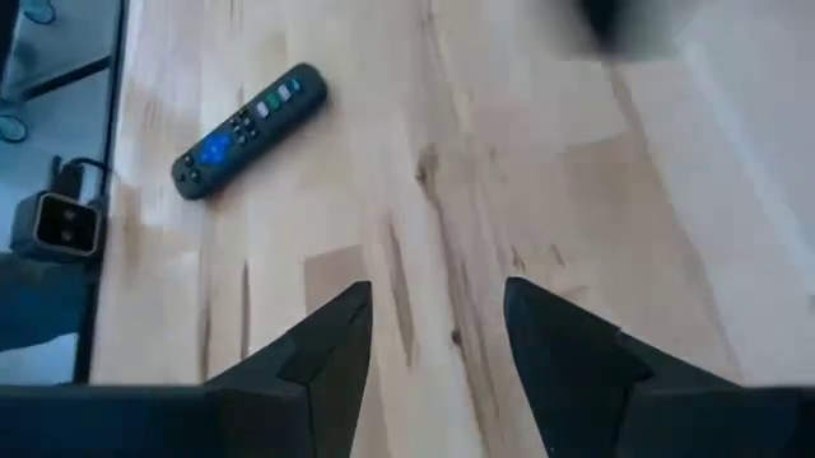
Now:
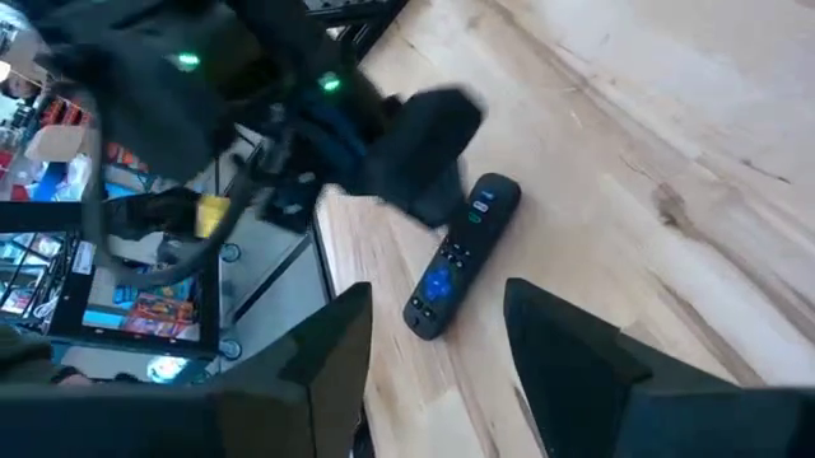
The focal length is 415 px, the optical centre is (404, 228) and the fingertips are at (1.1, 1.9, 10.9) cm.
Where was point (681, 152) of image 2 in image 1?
[459, 123]
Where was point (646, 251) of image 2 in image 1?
[392, 193]
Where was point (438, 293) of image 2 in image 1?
[211, 159]
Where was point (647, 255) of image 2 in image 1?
[392, 197]
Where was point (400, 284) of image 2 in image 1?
[187, 137]
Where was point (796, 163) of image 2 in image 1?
[521, 171]
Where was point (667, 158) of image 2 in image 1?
[448, 123]
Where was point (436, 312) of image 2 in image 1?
[202, 176]
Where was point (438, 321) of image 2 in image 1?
[203, 185]
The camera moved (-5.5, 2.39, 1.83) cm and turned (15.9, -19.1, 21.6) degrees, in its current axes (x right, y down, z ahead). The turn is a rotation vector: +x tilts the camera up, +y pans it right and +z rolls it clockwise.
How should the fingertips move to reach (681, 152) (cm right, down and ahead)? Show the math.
Same point in image 1: (459, 123)
Lens distortion: small
With the camera's turn undone = (459, 123) rotated by (-15.9, 19.1, -21.6) degrees = (579, 194)
Parallax in x = 579 − 681 = -102 px
Pixels from centre = 579 − 404 = 175 px
Depth = (focal length × move right − pixels from centre × move ahead) ÷ parallax = (415 × (-5.5) − 175 × 1.83) ÷ (-102) = (-2282.5 − 320.25) ÷ (-102) = -2602.75 ÷ (-102) = 25.5 cm
Right of the camera ≈ 17.2 cm
Down from the camera ≈ -4.8 cm
Offset = (right, down, depth) − fingertips = (17.2, -4.8, 25.5) − (1.1, 1.9, 10.9) = (16.1, -6.7, 14.6) cm
Between the fingers? no
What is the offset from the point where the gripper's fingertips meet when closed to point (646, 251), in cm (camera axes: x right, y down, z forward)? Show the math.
Same point in image 1: (392, 193)
Lens distortion: small
With the camera's turn undone = (392, 193) rotated by (-15.9, 19.1, -21.6) degrees = (542, 289)
Parallax in x = 542 − 646 = -104 px
Pixels from centre = 542 − 404 = 138 px
Depth = (focal length × move right − pixels from centre × move ahead) ÷ parallax = (415 × (-5.5) − 138 × 1.83) ÷ (-104) = (-2282.5 − 252.54) ÷ (-104) = -2535.04 ÷ (-104) = 24.4 cm
Right of the camera = (x − centre x) × depth ÷ focal length = (646 − 404) × 24.4 ÷ 415 = 14.2 cm
Down from the camera = (y − centre y) × depth ÷ focal length = (251 − 228) × 24.4 ÷ 415 = 1.4 cm
Offset = (right, down, depth) − fingertips = (14.2, 1.4, 24.4) − (1.1, 1.9, 10.9) = (13.1, -0.5, 13.5) cm
Between the fingers? no
